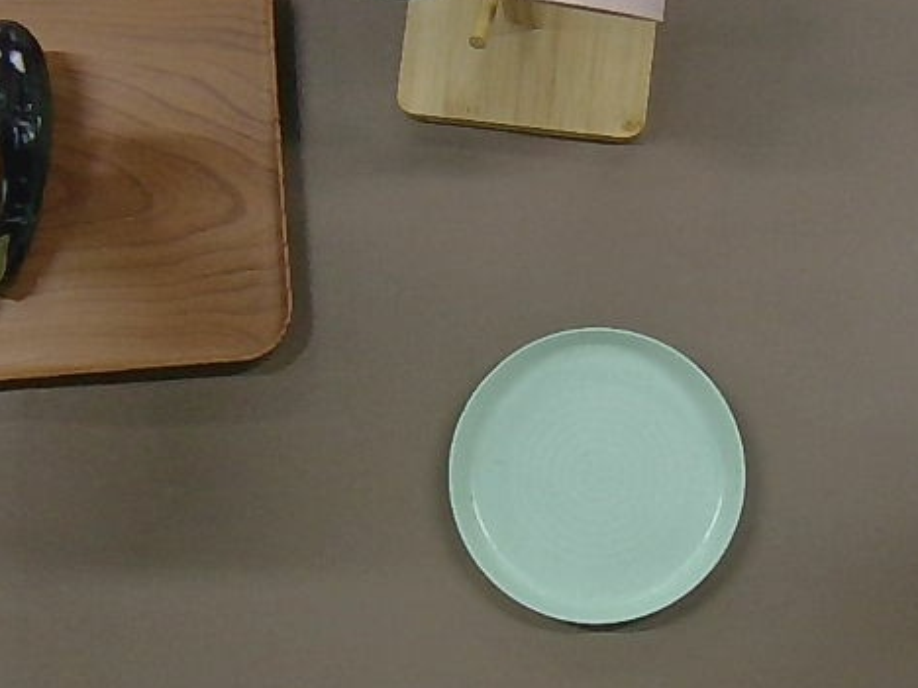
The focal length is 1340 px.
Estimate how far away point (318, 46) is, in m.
0.879
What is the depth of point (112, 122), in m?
0.860
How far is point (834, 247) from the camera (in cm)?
86.9
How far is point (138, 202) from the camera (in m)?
0.855
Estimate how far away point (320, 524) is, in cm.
84.8
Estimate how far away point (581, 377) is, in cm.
85.5
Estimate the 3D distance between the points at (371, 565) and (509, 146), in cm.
28.4
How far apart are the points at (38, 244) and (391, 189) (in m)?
0.224
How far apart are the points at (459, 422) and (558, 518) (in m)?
0.087
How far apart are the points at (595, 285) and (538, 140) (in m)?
0.104
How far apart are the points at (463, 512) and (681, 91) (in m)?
0.308
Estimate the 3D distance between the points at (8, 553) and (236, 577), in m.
0.142
